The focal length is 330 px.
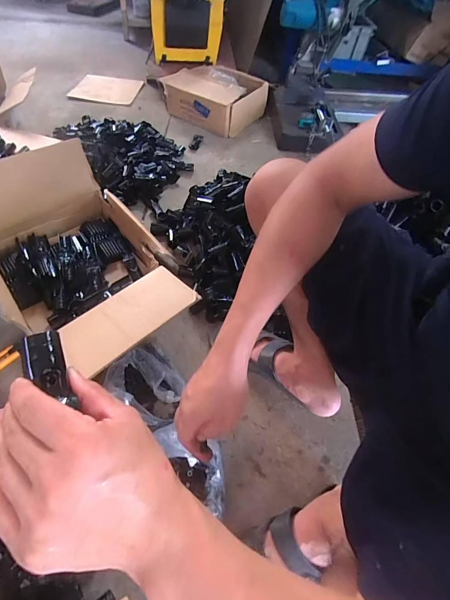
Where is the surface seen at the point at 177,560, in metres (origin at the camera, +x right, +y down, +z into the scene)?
(-0.031, 0.156, 0.220)

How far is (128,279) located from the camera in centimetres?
80.0

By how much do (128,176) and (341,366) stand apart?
2.717 feet

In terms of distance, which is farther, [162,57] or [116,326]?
[162,57]

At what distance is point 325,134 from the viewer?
4.075 ft

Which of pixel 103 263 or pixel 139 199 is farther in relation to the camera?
pixel 139 199

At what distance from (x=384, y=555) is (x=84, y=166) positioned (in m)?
0.883

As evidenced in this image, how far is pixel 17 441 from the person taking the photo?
0.214 meters

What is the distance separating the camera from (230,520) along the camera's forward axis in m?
0.619

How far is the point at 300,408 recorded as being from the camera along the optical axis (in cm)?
74.7

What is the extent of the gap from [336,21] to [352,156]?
1326mm

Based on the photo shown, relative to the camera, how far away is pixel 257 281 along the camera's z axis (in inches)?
15.99

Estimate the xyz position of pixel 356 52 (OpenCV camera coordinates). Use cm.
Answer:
(66.7, -127.4, 162.0)

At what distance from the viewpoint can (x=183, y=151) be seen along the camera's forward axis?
1.166 m

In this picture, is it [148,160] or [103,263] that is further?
[148,160]

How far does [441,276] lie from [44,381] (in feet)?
1.651

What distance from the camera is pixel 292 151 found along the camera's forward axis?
4.157 ft

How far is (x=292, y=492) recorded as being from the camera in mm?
663

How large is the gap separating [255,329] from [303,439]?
1.345 ft

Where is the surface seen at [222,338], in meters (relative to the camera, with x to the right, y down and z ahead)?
(-0.006, 0.043, 0.408)

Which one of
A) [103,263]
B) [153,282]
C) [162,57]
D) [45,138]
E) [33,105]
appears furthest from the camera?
[162,57]

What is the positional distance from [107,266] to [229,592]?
2.345 feet

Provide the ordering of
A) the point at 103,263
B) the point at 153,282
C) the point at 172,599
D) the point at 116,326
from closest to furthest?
the point at 172,599, the point at 116,326, the point at 153,282, the point at 103,263
